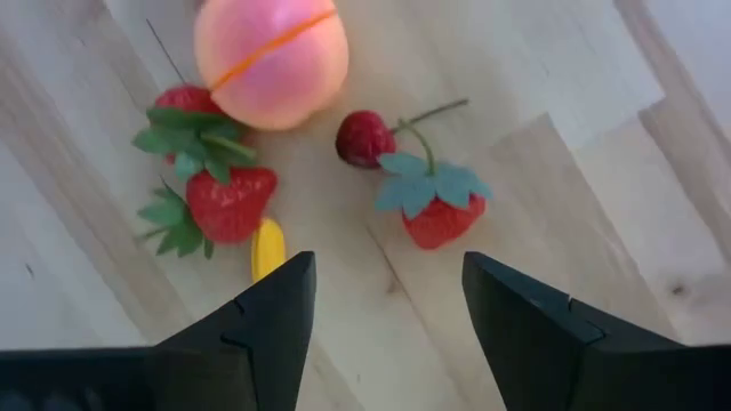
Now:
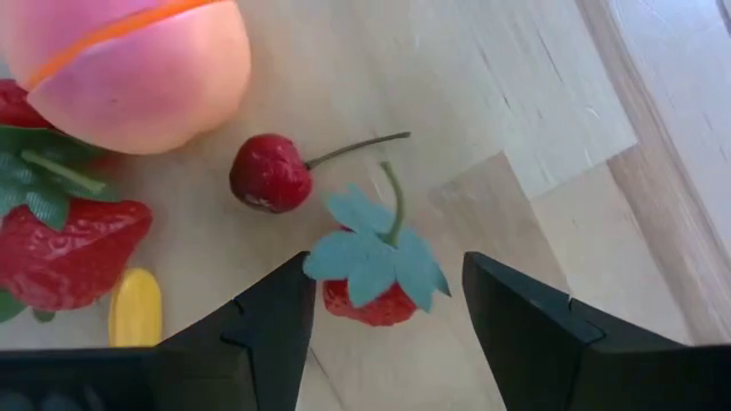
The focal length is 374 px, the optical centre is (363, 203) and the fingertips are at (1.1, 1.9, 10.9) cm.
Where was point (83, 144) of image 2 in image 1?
[241, 125]
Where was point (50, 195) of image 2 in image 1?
[217, 163]
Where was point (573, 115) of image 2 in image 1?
[606, 78]
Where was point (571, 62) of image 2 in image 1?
[603, 36]
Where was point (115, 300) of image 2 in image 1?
[256, 241]
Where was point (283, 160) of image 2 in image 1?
[375, 128]
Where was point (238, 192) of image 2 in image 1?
[341, 154]
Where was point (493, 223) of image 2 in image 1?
[541, 169]
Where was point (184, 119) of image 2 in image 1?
[310, 101]
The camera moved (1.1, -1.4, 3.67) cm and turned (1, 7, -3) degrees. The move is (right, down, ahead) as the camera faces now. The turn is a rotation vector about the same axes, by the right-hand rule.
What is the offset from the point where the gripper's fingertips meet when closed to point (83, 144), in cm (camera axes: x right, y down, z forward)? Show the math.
Match in image 1: (241, 125)
Lens distortion: small
Without the rotation = (241, 125) rotated by (-1, -7, 3) degrees = (193, 120)
Disparity in x = 193 − 83 = 110 px
Pixels from centre = 193 − 363 = -170 px
Depth = (focal length × move right − pixels from centre × move ahead) / disparity = (374 × 1.1 − (-170) × 3.67) / 110 = (411.4 − (-623.9)) / 110 = 1035.3 / 110 = 9.4 cm
Right of the camera = (x − centre x) × depth / focal length = (83 − 363) × 9.4 / 374 = -7.0 cm
Down from the camera = (y − centre y) × depth / focal length = (144 − 203) × 9.4 / 374 = -1.5 cm
From the fingertips = (right, down, depth) − fingertips = (-7.0, -1.5, 9.4) − (1.1, 1.9, 10.9) = (-8.1, -3.4, -1.5) cm
Would the fingertips close on that exact spot? no
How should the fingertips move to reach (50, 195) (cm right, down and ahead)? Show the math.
Match in image 1: (217, 163)
Lens distortion: small
Without the rotation = (217, 163) rotated by (-1, -7, 3) degrees = (164, 158)
Disparity in x = 164 − 50 = 114 px
Pixels from centre = 164 − 363 = -199 px
Depth = (focal length × move right − pixels from centre × move ahead) / disparity = (374 × 1.1 − (-199) × 3.67) / 114 = (411.4 − (-730.33)) / 114 = 1141.73 / 114 = 10.0 cm
Right of the camera = (x − centre x) × depth / focal length = (50 − 363) × 10.0 / 374 = -8.4 cm
Down from the camera = (y − centre y) × depth / focal length = (195 − 203) × 10.0 / 374 = -0.2 cm
From the fingertips = (right, down, depth) − fingertips = (-8.4, -0.2, 10.0) − (1.1, 1.9, 10.9) = (-9.5, -2.1, -0.9) cm
Would the fingertips close on that exact spot? no
